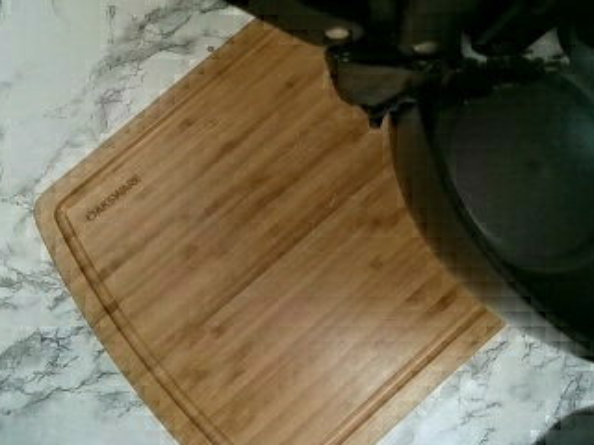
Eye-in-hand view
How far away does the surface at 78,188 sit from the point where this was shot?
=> ~17.3 in
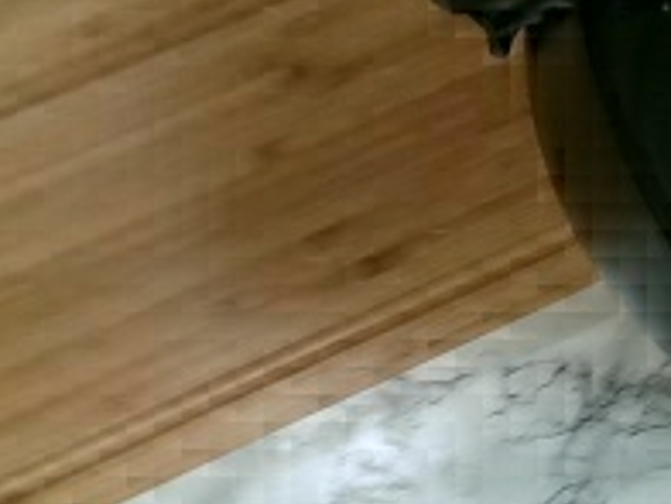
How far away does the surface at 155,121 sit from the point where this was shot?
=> ~14.3 in
